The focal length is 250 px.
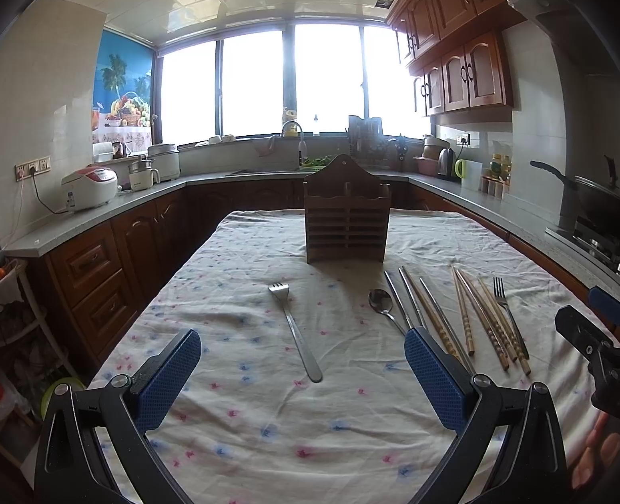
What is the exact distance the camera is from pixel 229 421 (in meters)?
0.157

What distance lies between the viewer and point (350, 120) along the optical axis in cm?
168.0

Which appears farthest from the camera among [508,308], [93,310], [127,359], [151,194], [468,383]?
[151,194]

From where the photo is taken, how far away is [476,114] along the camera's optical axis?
40.97 inches

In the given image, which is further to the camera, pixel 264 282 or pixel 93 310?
pixel 93 310

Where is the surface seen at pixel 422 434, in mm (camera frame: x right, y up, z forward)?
(91, -144, 140)

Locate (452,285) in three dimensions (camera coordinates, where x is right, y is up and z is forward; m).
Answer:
(0.232, -0.053, 0.351)

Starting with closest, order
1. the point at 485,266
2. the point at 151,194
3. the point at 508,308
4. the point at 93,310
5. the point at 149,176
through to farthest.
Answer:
1. the point at 508,308
2. the point at 485,266
3. the point at 93,310
4. the point at 151,194
5. the point at 149,176

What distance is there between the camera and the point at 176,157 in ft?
5.360

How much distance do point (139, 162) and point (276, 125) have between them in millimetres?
1212

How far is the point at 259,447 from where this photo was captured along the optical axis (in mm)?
138

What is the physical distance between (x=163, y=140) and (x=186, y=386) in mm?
2556

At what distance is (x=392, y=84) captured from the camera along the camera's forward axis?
1759 millimetres

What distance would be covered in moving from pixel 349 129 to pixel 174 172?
137.5cm

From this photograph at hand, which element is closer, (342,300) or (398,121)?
(342,300)

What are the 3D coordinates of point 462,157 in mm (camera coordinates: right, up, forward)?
(1155, 713, 1511)

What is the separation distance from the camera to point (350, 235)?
0.416 metres

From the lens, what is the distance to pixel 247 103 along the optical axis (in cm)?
188.0

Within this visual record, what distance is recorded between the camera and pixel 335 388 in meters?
0.196

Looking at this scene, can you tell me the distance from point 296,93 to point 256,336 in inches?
84.59

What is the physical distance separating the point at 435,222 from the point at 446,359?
684 mm

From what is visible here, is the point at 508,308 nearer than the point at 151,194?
Yes

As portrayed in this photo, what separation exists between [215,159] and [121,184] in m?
0.835
